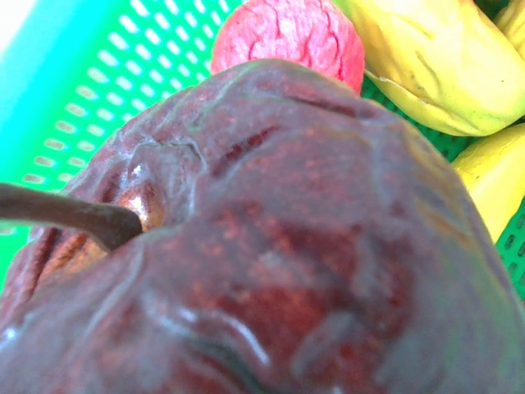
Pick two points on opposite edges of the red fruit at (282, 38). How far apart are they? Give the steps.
Real span ≈ 5.6 cm
Edges: (220, 30), (363, 49)
Span in pixels = √((363 − 220)² + (49 − 30)²) = 144 px
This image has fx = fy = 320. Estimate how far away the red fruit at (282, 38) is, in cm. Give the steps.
Distance = focal length × real span / span in pixels = 320 × 5.6 / 144 = 12.4 cm
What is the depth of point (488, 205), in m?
0.128
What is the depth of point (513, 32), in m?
0.132
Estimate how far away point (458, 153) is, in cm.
16.2
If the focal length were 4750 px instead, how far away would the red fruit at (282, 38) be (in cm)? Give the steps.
Distance = focal length × real span / span in pixels = 4750 × 5.6 / 144 = 184.7 cm
